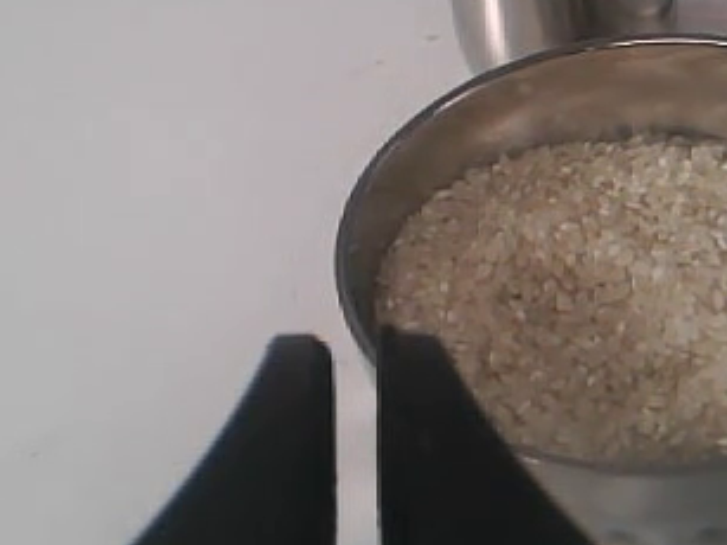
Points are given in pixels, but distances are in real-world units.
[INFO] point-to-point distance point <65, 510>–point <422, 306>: 15.3 cm
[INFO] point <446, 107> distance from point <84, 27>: 28.1 cm
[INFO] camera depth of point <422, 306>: 35.4 cm
